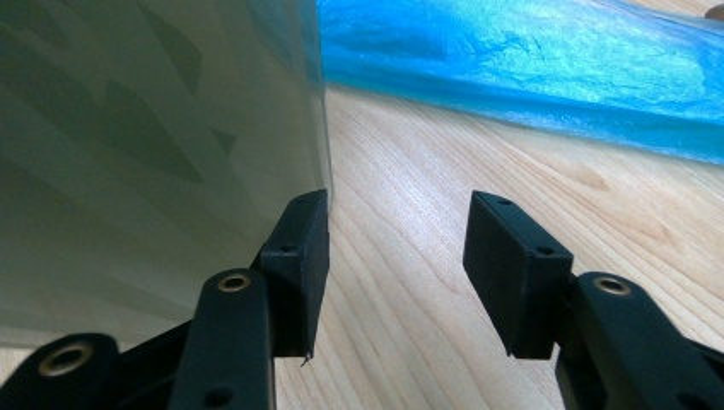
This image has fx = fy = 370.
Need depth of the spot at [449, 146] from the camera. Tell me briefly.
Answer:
Roughly 0.204 meters from the viewpoint.
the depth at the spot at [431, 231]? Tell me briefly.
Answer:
The spot at [431, 231] sits about 0.179 meters away.
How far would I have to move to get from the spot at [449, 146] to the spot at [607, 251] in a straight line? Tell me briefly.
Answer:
I get 0.090 meters.
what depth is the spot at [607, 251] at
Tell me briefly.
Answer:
0.167 meters.
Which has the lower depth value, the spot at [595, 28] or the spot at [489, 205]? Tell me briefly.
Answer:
The nearer one is the spot at [489, 205].
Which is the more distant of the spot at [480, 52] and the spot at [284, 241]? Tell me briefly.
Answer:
Farther: the spot at [480, 52]
